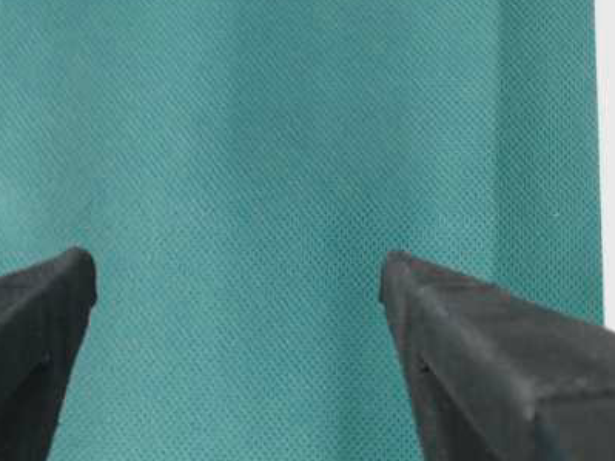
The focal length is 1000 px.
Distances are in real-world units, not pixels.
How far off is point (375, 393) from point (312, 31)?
0.297 ft

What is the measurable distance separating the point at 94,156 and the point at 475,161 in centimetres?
9.1

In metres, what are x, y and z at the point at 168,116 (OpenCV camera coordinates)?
(-0.034, -0.028, 0.243)

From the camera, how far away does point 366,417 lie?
22.5 centimetres

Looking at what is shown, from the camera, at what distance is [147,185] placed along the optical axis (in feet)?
0.781

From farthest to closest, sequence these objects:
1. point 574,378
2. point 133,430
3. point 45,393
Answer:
1. point 133,430
2. point 45,393
3. point 574,378

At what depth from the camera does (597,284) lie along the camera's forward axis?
235 mm

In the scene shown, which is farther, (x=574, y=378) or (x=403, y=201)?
(x=403, y=201)

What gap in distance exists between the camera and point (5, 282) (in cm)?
12.8

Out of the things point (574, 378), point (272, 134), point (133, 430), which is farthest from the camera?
point (272, 134)

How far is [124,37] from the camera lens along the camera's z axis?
248mm

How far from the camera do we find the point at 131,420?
0.223 meters

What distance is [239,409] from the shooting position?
224mm

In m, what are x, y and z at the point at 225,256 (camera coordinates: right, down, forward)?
(-0.019, 0.006, 0.234)

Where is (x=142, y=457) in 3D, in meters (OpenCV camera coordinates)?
(-0.037, 0.050, 0.221)

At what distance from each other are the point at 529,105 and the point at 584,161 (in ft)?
0.062

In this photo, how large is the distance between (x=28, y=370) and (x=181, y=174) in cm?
12.1

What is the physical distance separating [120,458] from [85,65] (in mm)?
96

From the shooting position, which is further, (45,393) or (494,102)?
(494,102)

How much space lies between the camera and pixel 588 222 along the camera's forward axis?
23.8 cm

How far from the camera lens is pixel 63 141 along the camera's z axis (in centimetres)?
24.0

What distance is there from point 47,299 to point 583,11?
174mm

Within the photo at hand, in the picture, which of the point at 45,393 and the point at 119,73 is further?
the point at 119,73
